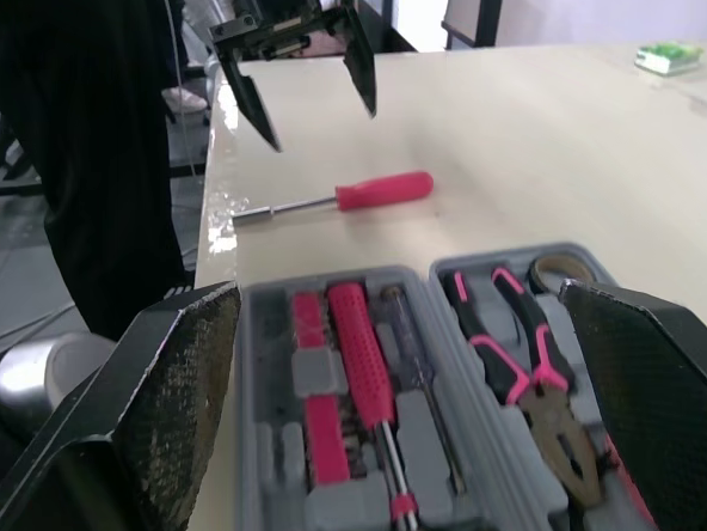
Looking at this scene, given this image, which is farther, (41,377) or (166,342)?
(41,377)

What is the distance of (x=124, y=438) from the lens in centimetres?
5.6

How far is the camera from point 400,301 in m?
0.305

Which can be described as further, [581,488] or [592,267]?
[592,267]

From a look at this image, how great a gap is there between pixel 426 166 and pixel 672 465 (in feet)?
1.338

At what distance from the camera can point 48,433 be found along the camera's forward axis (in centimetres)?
5.6

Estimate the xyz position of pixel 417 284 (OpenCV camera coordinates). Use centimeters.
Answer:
(4.2, 1.2, 30.7)

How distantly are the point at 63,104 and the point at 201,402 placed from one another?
895 millimetres

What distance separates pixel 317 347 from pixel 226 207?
200 mm

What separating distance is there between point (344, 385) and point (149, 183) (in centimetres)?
78.8

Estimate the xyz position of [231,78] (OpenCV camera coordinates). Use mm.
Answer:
(-83, -126, 313)

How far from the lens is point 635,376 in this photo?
7.4 centimetres

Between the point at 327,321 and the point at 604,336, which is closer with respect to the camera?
the point at 604,336

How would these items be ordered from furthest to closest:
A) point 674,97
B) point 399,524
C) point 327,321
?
point 674,97
point 327,321
point 399,524

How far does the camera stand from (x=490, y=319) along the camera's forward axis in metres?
0.289

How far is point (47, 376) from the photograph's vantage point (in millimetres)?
332

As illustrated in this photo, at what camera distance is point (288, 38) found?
1.017 feet

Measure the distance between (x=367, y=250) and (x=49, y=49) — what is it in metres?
0.730

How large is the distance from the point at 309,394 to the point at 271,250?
0.489 feet

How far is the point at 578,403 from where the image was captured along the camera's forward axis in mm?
245

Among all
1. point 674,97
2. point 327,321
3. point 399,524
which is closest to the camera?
point 399,524

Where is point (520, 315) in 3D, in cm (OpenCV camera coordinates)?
(10.4, 3.1, 28.8)

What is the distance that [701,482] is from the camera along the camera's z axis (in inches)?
2.40
